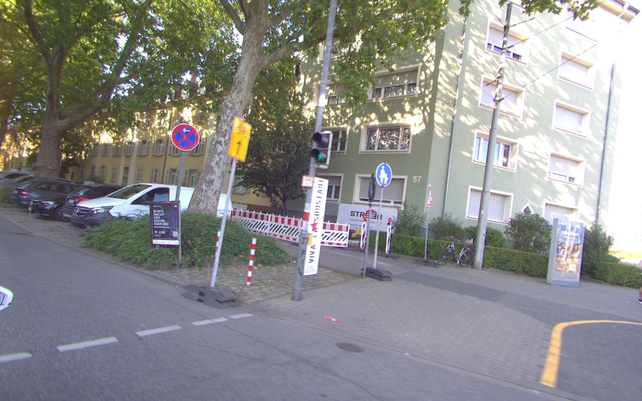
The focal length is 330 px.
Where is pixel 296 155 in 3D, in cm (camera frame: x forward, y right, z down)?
(1954, -154, -309)

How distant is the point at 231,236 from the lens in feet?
28.2

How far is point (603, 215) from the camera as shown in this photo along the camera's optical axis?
2100cm

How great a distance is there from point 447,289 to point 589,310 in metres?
3.43

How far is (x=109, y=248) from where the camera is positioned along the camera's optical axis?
7.35 metres

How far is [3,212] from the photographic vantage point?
14.2m

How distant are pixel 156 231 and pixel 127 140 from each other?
1487 inches

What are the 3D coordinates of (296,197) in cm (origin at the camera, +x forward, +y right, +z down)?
(2170, -174, -78)

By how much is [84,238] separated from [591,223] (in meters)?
26.3

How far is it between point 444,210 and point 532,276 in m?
4.70

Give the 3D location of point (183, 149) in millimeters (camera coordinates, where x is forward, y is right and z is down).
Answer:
(7438, -3127, -1291)

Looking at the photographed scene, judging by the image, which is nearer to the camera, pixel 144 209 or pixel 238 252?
pixel 238 252

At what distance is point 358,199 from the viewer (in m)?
19.3

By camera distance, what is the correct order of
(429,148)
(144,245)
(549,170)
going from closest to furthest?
(144,245), (429,148), (549,170)

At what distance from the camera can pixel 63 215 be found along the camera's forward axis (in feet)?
39.0

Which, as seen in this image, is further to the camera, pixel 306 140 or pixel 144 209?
pixel 306 140

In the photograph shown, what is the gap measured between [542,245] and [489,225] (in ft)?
10.1

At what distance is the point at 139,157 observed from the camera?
36.6 m

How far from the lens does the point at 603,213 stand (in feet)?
68.9

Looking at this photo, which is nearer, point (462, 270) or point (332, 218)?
point (462, 270)

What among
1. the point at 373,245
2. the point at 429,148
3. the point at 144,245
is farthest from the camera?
the point at 429,148

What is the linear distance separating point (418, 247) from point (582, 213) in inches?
557

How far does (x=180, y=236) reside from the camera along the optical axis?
6.98m
